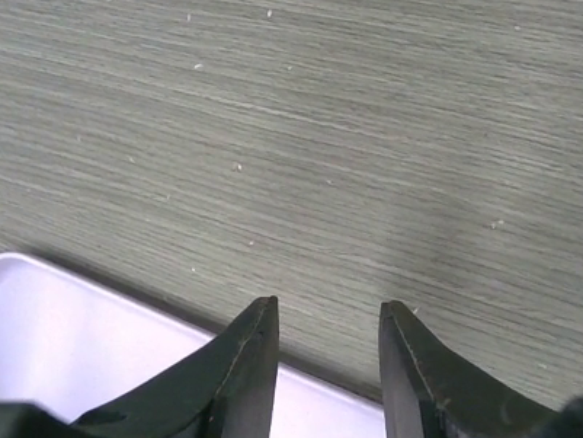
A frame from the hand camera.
> Pixel (x=149, y=189) closer than 10 cm to the lens?
No
> Not the pixel distance, the real one: how far is pixel (x=196, y=281) from pixel (x=199, y=173)? [centimeters] Roughly is fine.
Approximately 5 cm
> What's the camera depth reading for pixel (x=169, y=316)? [centimeters] Roughly is fine.
Approximately 27 cm
> Camera distance of pixel (x=77, y=150)? [centimeters] Roughly is fine.
Approximately 30 cm
